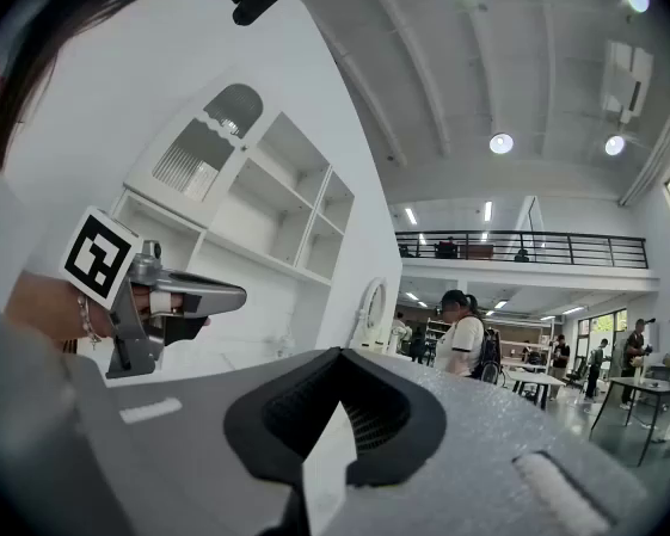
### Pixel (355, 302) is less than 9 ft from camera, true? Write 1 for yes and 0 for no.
1

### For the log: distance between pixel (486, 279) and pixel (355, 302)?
about 10.8 ft

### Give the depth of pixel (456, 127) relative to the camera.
about 10.5 ft

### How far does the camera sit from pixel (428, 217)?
about 17.5 ft

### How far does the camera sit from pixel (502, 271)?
about 9.6 ft

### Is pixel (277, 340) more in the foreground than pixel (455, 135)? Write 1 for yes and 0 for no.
1

